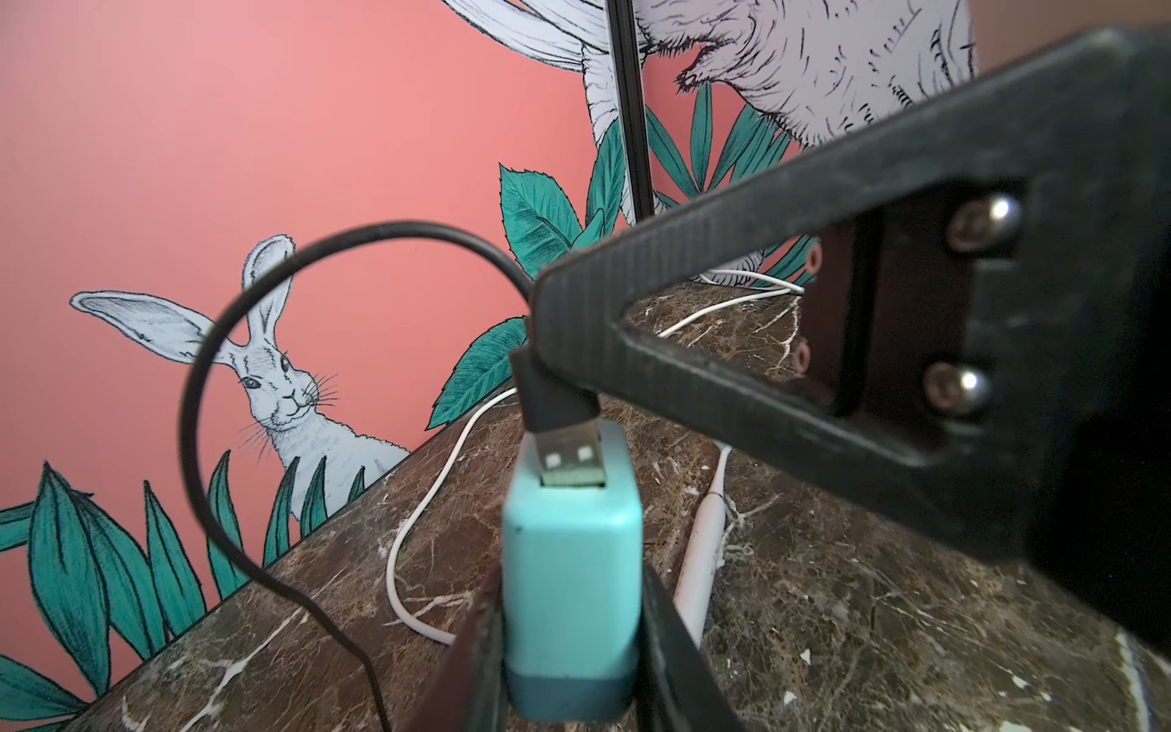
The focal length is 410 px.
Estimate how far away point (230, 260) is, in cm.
41.1
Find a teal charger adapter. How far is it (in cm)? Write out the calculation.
Location: (571, 540)
Endpoints: (502, 571), (641, 571)
Size in the image = 641 - 502 = 139 px
Real size ~ 2.5 cm
Distance from the camera = focal length * real size / size in the image = 410 * 2.5 / 139 = 7.4 cm
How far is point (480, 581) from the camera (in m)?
0.371
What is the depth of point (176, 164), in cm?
37.2
